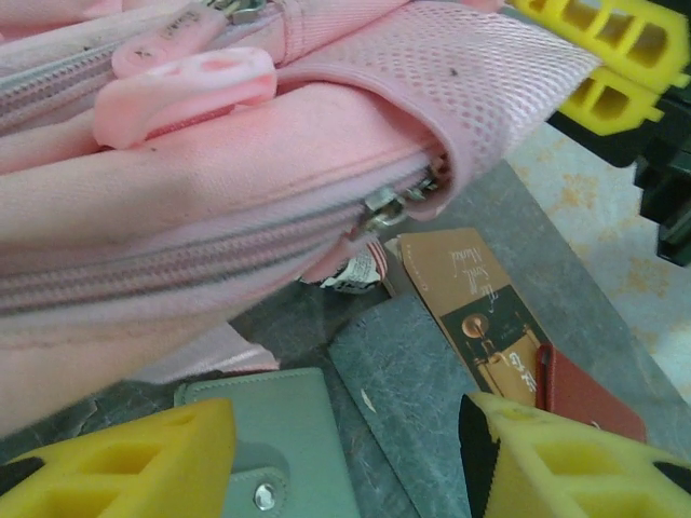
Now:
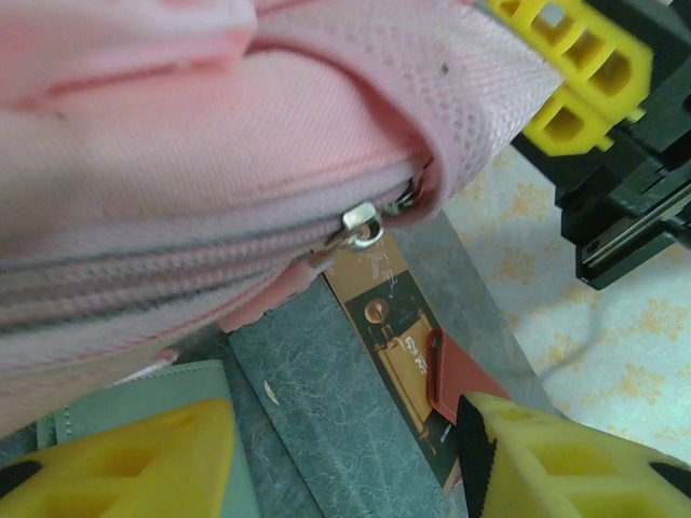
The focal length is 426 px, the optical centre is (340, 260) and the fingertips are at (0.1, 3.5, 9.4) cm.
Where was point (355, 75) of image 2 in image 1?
[370, 91]
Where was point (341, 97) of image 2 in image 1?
[359, 110]
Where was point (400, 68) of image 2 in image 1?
[410, 79]
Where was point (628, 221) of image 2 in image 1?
out of view
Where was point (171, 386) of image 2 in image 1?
[276, 389]
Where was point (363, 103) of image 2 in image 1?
[379, 112]
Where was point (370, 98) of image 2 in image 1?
[386, 107]
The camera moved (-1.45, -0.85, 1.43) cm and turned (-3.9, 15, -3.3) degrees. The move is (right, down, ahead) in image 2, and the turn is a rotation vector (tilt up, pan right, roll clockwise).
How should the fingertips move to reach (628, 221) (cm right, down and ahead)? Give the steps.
In image 1: out of view, so can't triangulate
Estimated depth ≈ 14.6 cm
Right of the camera = (x − centre x) × depth ÷ focal length = (628 − 340) × 14.6 ÷ 426 = 9.9 cm
Down from the camera = (y − centre y) × depth ÷ focal length = (221 − 260) × 14.6 ÷ 426 = -1.3 cm
Offset = (right, down, depth) − fingertips = (9.9, -1.3, 14.6) − (0.1, 3.5, 9.4) = (9.8, -4.8, 5.2) cm
If I closed now, would that point be between the fingertips? no
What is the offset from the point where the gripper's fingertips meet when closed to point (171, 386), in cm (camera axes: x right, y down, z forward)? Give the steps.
In image 1: (276, 389)
Lens distortion: small
With the camera's turn undone = (276, 389) rotated by (3.9, -15, 3.3) degrees = (150, 359)
Shift in y = 359 − 386 = -27 px
Pixels from centre = 359 − 260 = 99 px
Depth = (focal length × move down − pixels from centre × move ahead) ÷ shift = (426 × (-0.85) − 99 × 1.43) ÷ (-27) = (-362.1 − 141.57) ÷ (-27) = -503.67 ÷ (-27) = 18.7 cm
Right of the camera = (x − centre x) × depth ÷ focal length = (171 − 340) × 18.7 ÷ 426 = -7.4 cm
Down from the camera = (y − centre y) × depth ÷ focal length = (386 − 260) × 18.7 ÷ 426 = 5.5 cm
Offset = (right, down, depth) − fingertips = (-7.4, 5.5, 18.7) − (0.1, 3.5, 9.4) = (-7.5, 2.0, 9.3) cm
If I closed now, would that point be between the fingertips? no
